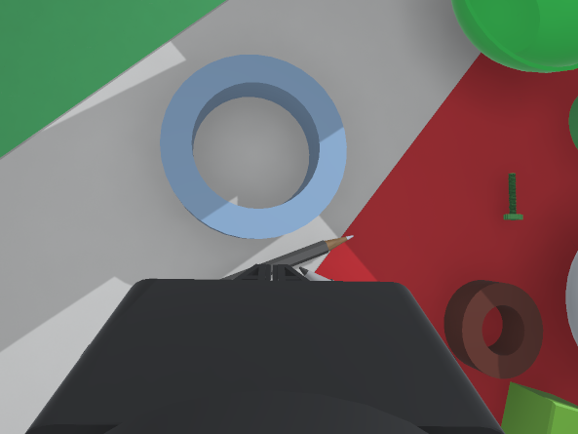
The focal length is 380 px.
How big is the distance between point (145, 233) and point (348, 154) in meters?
0.141

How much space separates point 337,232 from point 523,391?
16.3 centimetres

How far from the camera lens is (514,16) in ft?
0.949

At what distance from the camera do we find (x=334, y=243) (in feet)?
0.801

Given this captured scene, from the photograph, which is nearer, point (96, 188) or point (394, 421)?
point (394, 421)

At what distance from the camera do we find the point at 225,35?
0.244 meters

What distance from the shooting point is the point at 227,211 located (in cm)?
21.5

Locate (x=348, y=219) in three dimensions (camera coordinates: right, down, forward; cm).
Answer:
(4.0, 0.2, 25.5)

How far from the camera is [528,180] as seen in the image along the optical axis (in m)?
0.288

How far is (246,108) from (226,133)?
2.1 cm

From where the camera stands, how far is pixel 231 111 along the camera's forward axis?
0.795 ft

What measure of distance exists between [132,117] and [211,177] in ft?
0.198

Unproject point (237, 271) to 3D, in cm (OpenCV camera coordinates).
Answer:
(-3.2, 3.4, 23.8)

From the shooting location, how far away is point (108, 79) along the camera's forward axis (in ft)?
2.774

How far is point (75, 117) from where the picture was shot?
0.728 ft

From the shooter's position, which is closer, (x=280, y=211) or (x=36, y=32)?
(x=280, y=211)
